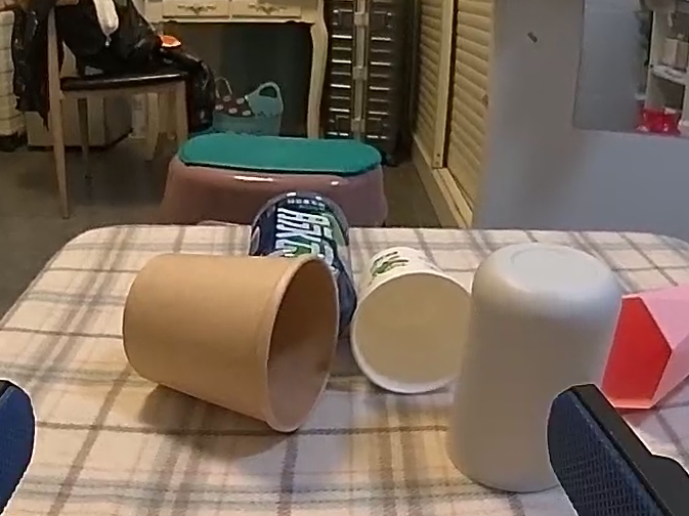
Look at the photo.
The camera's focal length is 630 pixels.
Input: To pick up the brown paper cup seen at <235, 332>, how wide is it across, in m? Answer in JSON.
Output: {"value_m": 0.075}
Input: length the brown paper cup seen at <235, 332> please
Answer in m. Answer in JSON.
Output: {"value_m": 0.117}
Input: Tell me which of the brown paper cup seen at <235, 332> and the white plastic cup seen at <543, 304> is more distant from the lens. Answer in JSON.
Output: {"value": "brown paper cup"}
Input: Give me the direct distance from the brown paper cup seen at <235, 332> to the white plastic cup seen at <543, 304>. Answer in m. Answer in JSON.
Output: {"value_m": 0.134}
